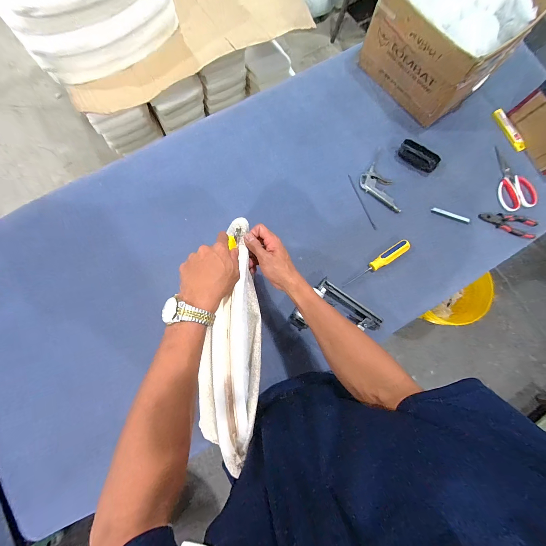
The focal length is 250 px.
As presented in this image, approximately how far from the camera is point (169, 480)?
24.7 centimetres

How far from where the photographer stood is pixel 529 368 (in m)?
1.311

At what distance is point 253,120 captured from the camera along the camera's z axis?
0.710 metres

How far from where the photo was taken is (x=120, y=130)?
40.42 inches

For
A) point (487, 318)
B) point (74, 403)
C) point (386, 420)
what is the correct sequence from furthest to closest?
point (487, 318) → point (74, 403) → point (386, 420)

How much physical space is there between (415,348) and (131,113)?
1788mm

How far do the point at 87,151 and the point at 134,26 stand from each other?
99.2cm

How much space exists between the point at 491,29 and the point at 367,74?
0.933ft

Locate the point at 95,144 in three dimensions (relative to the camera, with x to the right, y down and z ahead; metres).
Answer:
(-1.063, -0.767, 1.480)

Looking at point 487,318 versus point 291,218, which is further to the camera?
point 487,318

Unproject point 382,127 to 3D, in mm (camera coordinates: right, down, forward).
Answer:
(313, -417, 709)

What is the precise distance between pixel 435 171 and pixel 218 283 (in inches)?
27.80

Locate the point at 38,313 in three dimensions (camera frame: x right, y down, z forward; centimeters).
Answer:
(-57.8, 10.1, 61.0)

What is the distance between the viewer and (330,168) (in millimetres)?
693

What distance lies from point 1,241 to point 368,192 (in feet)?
3.126

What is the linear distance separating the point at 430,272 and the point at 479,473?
1.801 feet

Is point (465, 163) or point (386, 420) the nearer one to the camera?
point (386, 420)

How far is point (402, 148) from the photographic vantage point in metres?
0.705

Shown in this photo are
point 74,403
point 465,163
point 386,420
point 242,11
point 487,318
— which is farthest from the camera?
point 487,318

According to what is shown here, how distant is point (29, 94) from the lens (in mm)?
1501

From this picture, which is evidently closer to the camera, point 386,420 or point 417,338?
point 386,420

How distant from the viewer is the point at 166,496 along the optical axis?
0.242 meters

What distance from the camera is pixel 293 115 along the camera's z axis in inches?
28.56
